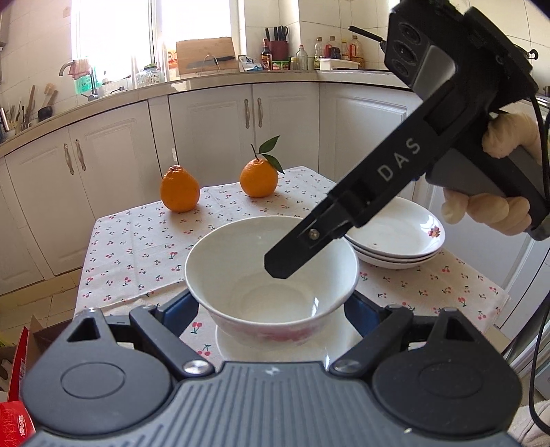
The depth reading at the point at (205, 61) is 1226 millimeters.
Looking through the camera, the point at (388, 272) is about 333 millimeters away.
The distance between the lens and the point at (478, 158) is 100 millimeters.
